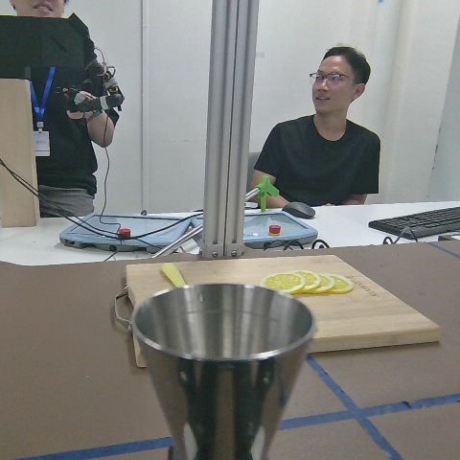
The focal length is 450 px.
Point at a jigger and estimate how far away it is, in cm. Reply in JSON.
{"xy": [224, 345], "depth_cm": 14.3}
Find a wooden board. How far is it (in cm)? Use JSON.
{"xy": [362, 318], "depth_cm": 49.8}
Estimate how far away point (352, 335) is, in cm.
46.3
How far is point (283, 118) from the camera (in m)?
2.680
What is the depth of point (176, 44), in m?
2.433
